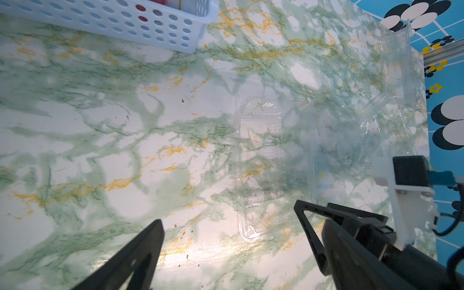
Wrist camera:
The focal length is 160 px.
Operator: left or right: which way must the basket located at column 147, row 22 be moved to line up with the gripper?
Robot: Right
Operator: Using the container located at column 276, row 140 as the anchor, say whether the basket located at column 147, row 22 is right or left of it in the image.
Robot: Left
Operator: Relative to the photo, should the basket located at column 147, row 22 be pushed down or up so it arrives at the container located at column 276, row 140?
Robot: Down
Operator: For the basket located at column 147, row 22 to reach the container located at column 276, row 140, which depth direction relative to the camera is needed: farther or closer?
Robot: Farther
